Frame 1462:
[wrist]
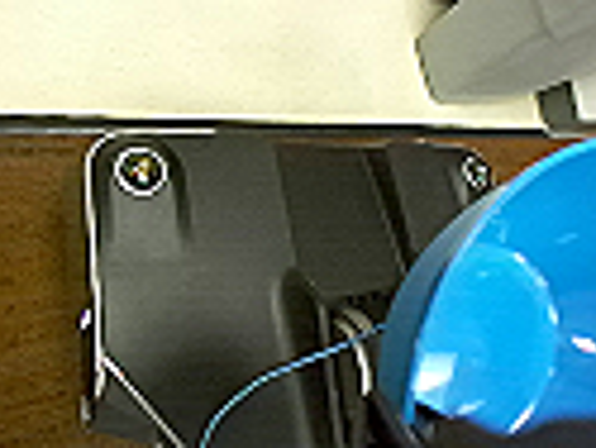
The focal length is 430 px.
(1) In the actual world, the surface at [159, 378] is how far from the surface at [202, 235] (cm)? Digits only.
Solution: 15.6
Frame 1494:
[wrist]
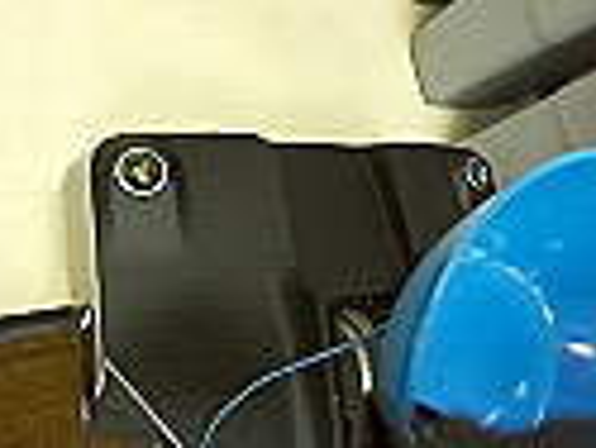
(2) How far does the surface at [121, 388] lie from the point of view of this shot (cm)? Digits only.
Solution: 42.1
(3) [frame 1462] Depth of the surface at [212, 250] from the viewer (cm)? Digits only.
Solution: 49.6
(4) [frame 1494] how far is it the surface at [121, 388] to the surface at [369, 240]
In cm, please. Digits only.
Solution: 36.8
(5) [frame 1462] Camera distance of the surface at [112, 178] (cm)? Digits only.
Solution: 47.3
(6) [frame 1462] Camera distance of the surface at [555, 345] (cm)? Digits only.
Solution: 20.3
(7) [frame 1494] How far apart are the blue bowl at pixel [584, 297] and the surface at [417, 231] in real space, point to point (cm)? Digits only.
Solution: 44.6
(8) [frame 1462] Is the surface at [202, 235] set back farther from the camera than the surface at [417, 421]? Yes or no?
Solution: yes
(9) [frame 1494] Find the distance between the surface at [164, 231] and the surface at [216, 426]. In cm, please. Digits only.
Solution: 21.2
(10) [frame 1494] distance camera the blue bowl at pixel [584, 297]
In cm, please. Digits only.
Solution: 19.1
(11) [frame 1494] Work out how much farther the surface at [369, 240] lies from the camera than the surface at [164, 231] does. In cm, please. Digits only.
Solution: 14.6
